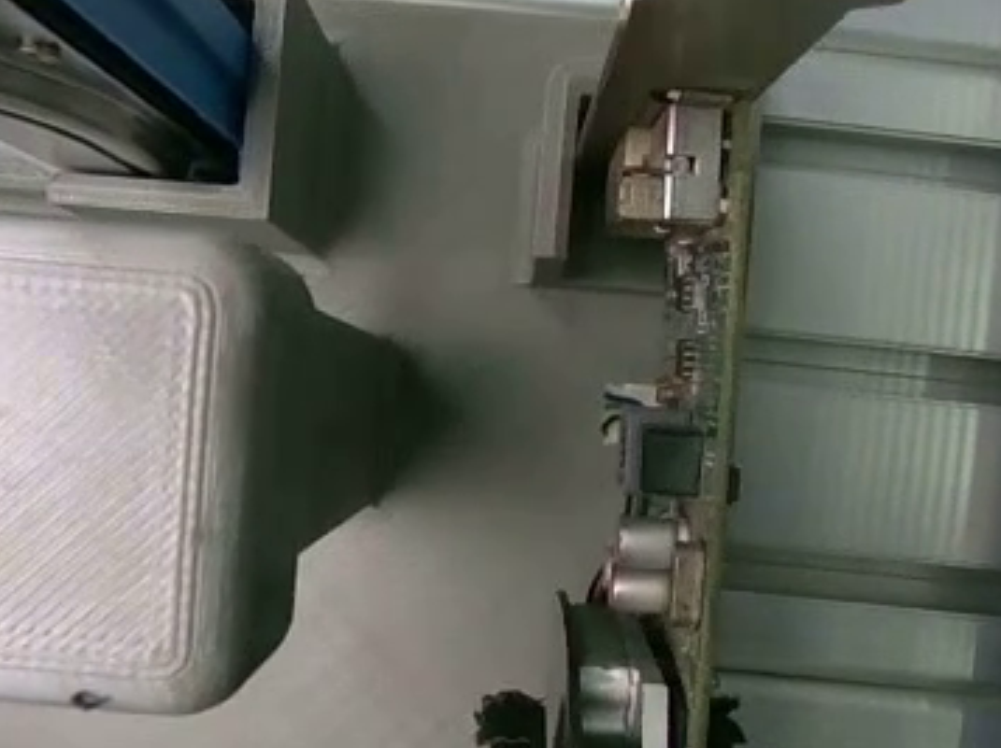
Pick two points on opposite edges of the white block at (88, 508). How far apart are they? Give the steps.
Real span: about 2.7 cm
Opposite edges: (72, 701), (114, 221)
Span in pixels = sqrt((114 - 72)^2 + (701 - 221)^2) = 482 px
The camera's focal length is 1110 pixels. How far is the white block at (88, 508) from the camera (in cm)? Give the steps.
Depth = focal length * real span / span in pixels = 1110 * 2.7 / 482 = 6.2 cm
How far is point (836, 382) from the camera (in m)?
0.206
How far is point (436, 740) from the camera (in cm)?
20.4
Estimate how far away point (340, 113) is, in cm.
19.3
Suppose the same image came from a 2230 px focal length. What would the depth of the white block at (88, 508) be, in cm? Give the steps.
Depth = focal length * real span / span in pixels = 2230 * 2.7 / 482 = 12.5 cm
